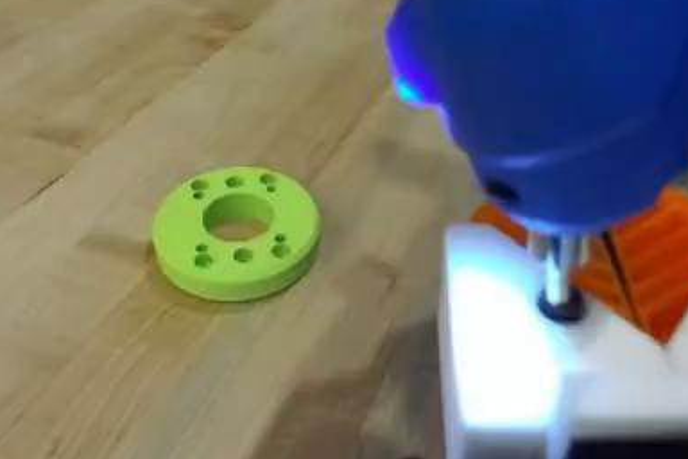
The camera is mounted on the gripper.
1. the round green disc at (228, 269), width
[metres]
Just about 0.08 metres.
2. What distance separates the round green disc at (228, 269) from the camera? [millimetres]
Estimated at 328 millimetres.
